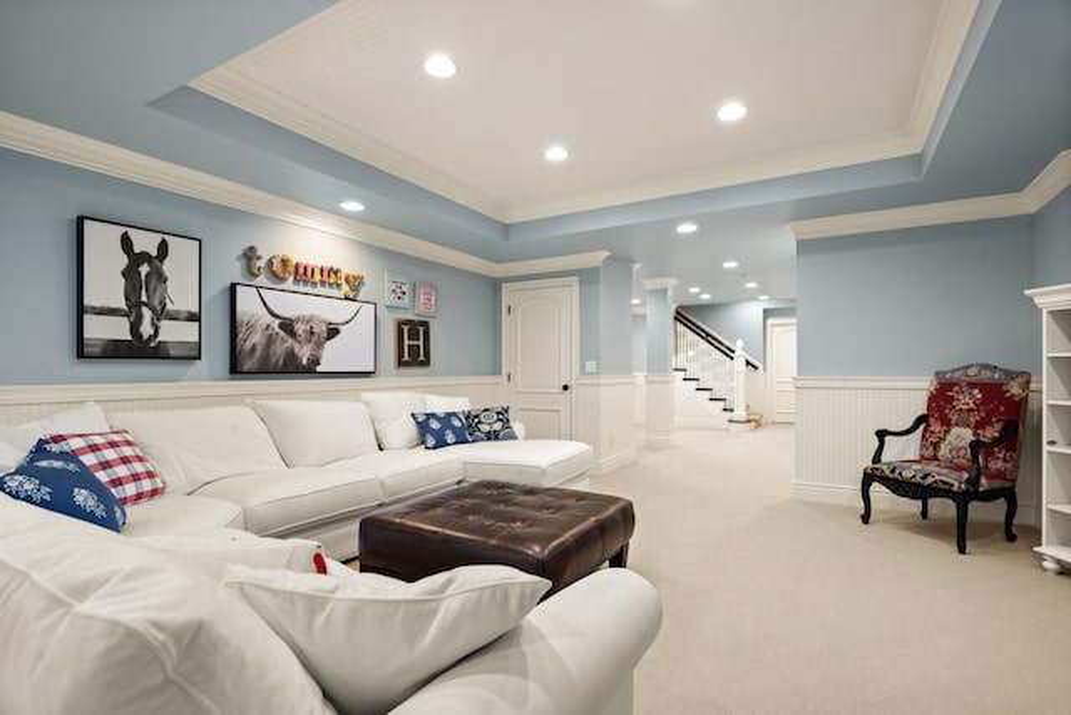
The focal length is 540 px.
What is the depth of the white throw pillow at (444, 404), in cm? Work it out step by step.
Opposite edges: (423, 402), (471, 405)
Real span ≈ 39.0 cm
Span in the image = sqrt((471 - 423)^2 + (405 - 402)^2) = 48 px
Distance from the camera = focal length * real span / span in the image = 540 * 39.0 / 48 = 438.8 cm
